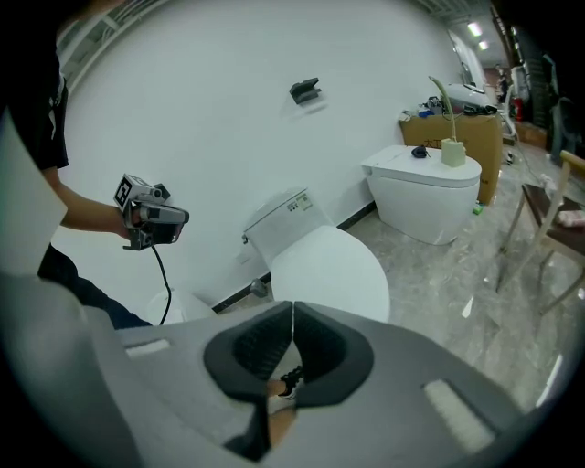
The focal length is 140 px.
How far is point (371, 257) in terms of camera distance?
389 millimetres

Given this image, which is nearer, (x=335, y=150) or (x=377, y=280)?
(x=377, y=280)

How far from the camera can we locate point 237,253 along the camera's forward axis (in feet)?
3.288

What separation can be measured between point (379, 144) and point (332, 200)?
64.7cm

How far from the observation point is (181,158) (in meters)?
0.634

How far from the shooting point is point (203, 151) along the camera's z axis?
659 millimetres

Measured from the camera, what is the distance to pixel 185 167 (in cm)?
66.3

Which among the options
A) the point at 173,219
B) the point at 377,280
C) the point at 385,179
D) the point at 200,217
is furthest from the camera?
the point at 200,217

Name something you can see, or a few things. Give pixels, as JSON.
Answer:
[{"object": "lid", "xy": [329, 270]}]

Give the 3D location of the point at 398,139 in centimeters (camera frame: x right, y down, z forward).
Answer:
(97.2, -85.2, 94.3)

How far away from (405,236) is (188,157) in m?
1.496

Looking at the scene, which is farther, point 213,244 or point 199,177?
point 213,244

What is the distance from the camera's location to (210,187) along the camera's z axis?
761mm

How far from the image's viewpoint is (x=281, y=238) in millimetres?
668

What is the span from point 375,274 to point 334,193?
0.780 meters

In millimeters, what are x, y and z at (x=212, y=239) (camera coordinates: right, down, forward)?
(-574, 57, 903)

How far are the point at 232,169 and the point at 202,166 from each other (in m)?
0.187

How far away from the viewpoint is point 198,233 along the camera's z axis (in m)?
0.856
